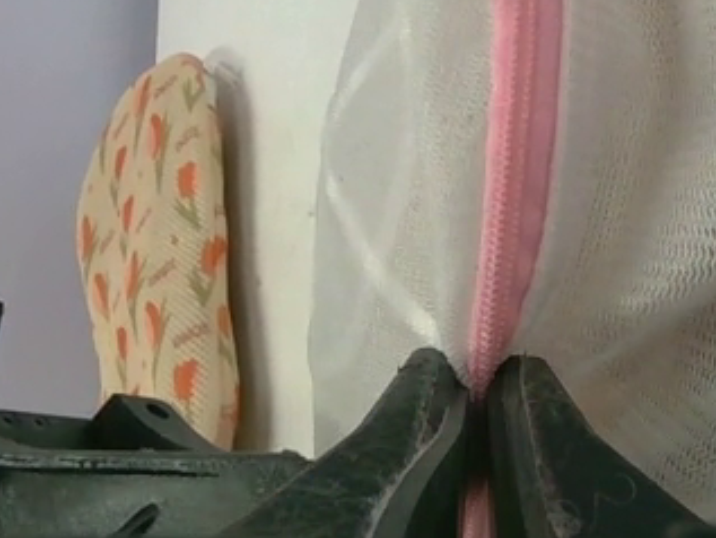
(1) Compute the depth of the spot at pixel (547, 299) in camera coordinates. (in inches) No need to be exact. Reply in plain English.
Solution: That's 5 in.
(2) how far away is the spot at pixel (588, 109) from the camera in this shot
(in inches) No need to be exact. Reply in plain English.
Solution: Roughly 5 in.
(3) Which has more distance from the camera: the spot at pixel (21, 500) or the spot at pixel (382, 258)? Reply in plain English.
Solution: That's the spot at pixel (21, 500).
(4) how far between the spot at pixel (714, 383) and the spot at pixel (588, 109)
(in inches) No need to be exact. Reply in plain English.
Solution: Approximately 2 in.
(5) what is distance of the spot at pixel (425, 105) to the camera
(in inches) No need to be exact. Reply in plain English.
Solution: Depth: 6 in.
